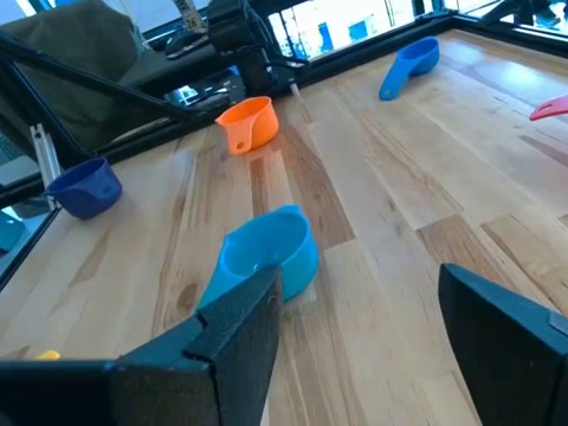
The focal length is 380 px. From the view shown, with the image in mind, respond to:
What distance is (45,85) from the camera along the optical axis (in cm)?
123.7

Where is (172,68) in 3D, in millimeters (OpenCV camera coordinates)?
(-285, -375, 1031)

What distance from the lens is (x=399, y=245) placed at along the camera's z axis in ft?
0.952

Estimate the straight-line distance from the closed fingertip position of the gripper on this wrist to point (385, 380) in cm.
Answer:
13.3

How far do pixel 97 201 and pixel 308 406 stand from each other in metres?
0.451

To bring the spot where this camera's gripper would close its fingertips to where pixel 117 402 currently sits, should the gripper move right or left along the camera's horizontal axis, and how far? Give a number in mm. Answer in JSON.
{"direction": "left", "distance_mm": 39}

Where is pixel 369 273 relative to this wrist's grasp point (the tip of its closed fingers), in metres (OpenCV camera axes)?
(0.041, 0.026, 0.172)

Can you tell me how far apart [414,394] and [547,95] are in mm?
352

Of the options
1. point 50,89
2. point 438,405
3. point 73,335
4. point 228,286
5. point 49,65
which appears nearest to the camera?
point 438,405

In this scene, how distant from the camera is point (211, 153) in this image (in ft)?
1.971

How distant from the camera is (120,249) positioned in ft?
1.518

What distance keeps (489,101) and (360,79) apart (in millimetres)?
255

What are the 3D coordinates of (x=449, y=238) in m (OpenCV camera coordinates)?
(0.124, 0.019, 0.275)

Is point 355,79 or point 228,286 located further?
point 355,79

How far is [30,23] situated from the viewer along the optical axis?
129.1 centimetres

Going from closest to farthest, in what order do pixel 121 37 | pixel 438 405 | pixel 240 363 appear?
pixel 240 363, pixel 438 405, pixel 121 37

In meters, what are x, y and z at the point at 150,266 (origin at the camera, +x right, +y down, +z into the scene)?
(-0.133, 0.054, 0.406)

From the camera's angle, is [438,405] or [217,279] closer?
[438,405]

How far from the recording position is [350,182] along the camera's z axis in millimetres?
386

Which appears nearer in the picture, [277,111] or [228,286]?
[228,286]

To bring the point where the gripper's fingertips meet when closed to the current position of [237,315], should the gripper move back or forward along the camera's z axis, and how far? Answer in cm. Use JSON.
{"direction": "back", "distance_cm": 3.4}

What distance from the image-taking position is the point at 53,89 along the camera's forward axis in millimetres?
1246

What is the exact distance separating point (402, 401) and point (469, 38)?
60.3cm

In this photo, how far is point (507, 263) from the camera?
23.7 centimetres

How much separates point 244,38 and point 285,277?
1.651 feet

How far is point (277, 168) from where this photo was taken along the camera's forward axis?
47.5 cm
